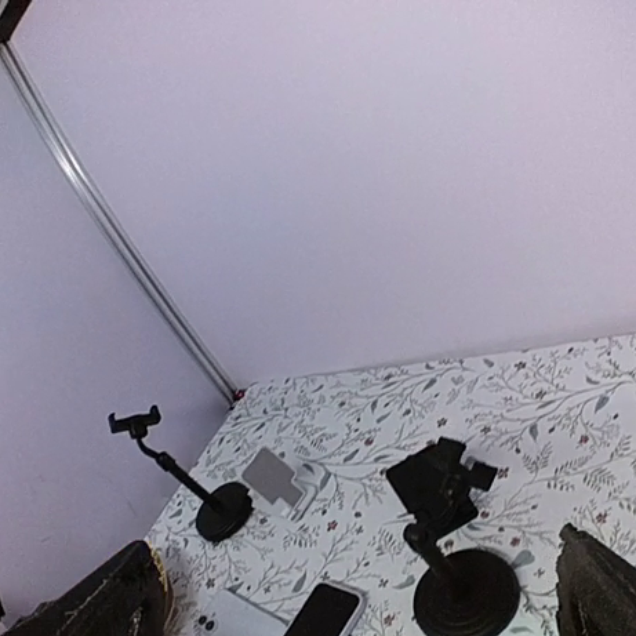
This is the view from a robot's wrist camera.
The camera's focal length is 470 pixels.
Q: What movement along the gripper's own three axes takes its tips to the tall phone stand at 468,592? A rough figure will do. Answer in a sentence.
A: Using the gripper's own axes, the move from the fingertips to the tall phone stand at 468,592 is 12 cm to the right, 32 cm down and 20 cm forward.
